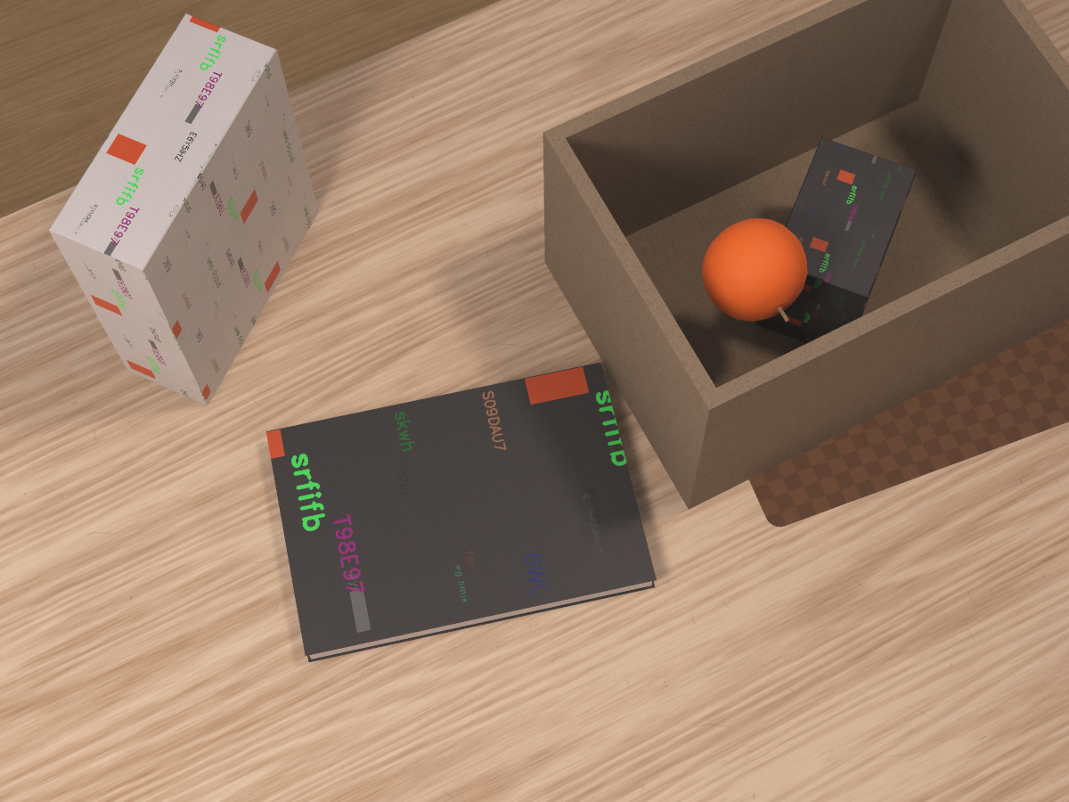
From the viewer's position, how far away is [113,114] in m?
2.344

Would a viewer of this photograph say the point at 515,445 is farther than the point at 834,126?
No

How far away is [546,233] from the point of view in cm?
117.1

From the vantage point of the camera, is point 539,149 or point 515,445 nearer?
point 515,445

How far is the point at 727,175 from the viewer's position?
1.212m

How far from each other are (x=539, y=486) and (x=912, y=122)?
0.378 metres

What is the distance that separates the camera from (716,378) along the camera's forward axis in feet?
3.862

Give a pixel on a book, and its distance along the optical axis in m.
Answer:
(457, 511), 1.129 m

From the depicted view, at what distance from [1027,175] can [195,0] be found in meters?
1.525

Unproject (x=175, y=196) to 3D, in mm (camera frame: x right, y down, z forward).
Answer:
(-203, -115, 1009)

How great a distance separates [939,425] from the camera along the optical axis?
1.166 metres

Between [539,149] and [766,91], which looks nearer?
[766,91]

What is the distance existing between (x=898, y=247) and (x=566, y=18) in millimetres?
293

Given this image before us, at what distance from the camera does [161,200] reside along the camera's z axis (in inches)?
39.71

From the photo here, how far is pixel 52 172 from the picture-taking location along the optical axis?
2312 millimetres

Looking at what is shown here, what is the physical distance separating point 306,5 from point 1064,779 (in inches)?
65.03

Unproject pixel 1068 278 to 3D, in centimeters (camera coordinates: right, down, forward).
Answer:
(33.1, -7.6, 110.9)

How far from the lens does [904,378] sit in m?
1.124
